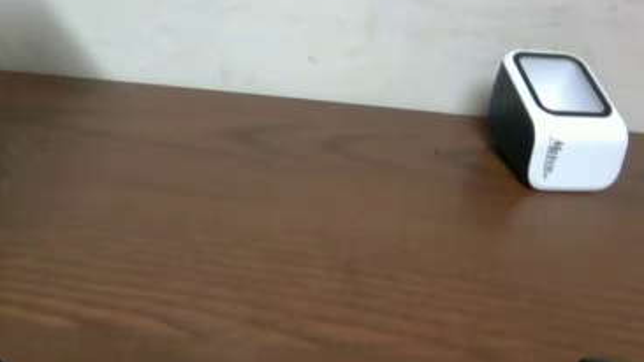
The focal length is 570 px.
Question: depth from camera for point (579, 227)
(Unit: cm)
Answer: Point (579, 227) sits about 46.5 cm away.

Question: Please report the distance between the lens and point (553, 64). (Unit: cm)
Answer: 52.7 cm.

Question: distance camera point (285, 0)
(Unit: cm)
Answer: Around 54.6 cm.

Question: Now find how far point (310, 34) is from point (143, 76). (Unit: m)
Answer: roughly 0.176 m

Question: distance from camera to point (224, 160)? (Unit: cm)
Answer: I'd say 48.0 cm.

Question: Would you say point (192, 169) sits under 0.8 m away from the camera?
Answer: Yes

